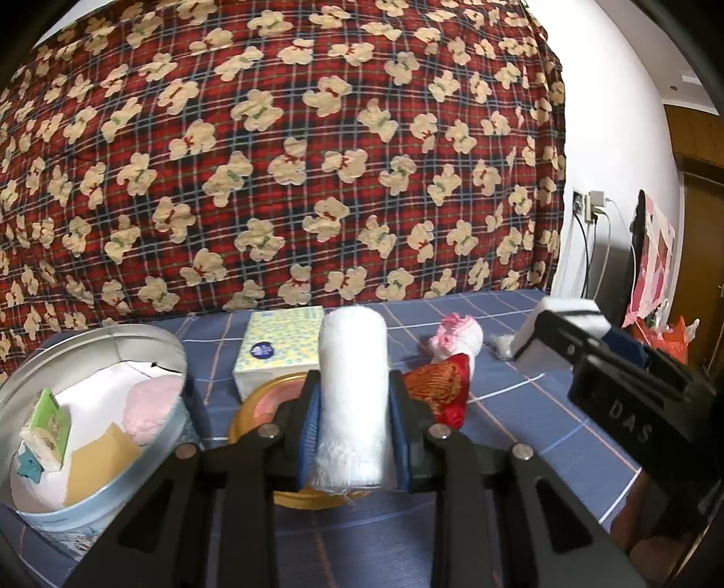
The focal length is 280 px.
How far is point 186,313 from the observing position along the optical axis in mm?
415

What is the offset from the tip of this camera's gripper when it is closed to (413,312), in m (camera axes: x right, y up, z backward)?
(0.104, 0.030, -0.346)

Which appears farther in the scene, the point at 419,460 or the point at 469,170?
the point at 469,170

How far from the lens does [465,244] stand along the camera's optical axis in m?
0.529

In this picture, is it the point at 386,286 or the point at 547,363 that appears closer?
the point at 547,363

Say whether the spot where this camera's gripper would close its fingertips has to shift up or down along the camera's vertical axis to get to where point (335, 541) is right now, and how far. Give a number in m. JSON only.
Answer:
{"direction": "down", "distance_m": 0.109}

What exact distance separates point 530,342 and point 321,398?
134 millimetres

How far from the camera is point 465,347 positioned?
279 mm

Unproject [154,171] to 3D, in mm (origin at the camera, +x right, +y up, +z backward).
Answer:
(-300, 207, -295)

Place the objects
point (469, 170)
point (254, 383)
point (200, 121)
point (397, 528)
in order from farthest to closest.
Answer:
1. point (469, 170)
2. point (200, 121)
3. point (254, 383)
4. point (397, 528)

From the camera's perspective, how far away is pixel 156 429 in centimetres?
16.0

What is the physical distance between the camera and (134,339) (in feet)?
0.841

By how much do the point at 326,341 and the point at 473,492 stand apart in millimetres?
83

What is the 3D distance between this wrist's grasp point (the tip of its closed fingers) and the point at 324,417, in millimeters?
37

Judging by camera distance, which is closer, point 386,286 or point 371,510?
point 371,510

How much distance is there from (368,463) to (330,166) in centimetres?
41.7

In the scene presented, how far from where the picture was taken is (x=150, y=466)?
4.12 inches

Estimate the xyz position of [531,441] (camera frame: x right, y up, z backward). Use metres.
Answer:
(0.162, -0.120, -0.193)

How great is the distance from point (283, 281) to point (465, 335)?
0.987ft

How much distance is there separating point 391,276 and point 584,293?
67.4cm

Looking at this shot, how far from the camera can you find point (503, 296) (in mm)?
564

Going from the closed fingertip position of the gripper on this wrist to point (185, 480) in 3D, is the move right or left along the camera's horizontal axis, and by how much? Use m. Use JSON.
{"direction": "left", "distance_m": 0.043}

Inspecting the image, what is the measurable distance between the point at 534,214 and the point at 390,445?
2.310 ft

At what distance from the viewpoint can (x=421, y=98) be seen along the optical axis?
15.26 inches

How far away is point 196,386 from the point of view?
0.265m

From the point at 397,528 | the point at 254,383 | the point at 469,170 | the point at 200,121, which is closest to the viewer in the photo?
the point at 397,528

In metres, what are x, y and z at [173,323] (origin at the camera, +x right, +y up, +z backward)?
(-0.305, -0.023, -0.397)
